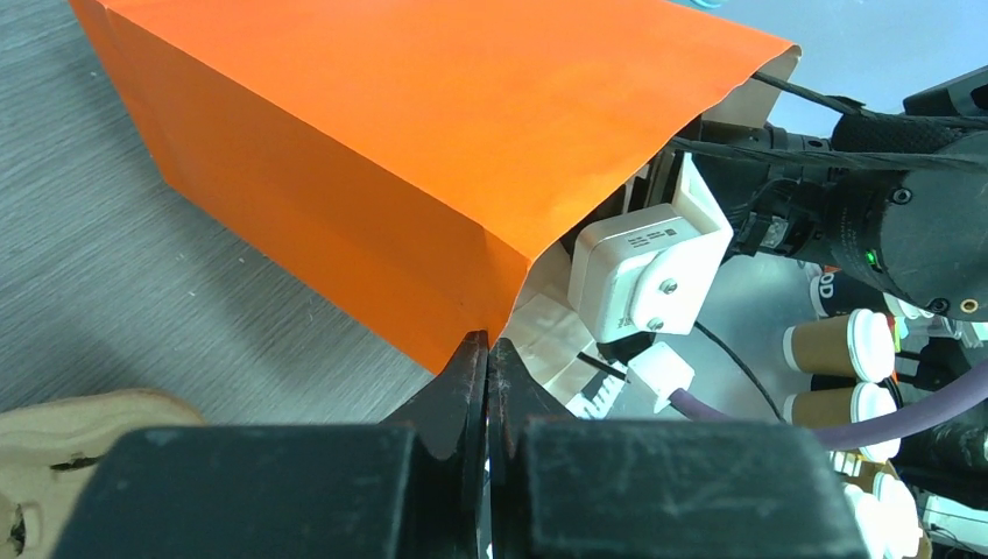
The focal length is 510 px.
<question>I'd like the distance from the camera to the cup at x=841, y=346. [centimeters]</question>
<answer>Approximately 61.2 cm.</answer>
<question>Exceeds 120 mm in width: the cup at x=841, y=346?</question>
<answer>nope</answer>
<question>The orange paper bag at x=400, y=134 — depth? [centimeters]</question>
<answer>The orange paper bag at x=400, y=134 sits about 14.1 cm away.</answer>
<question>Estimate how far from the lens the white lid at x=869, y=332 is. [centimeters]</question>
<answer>Close to 60.9 cm.</answer>
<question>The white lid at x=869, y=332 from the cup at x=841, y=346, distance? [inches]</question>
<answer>Looks like 1.5 in.</answer>
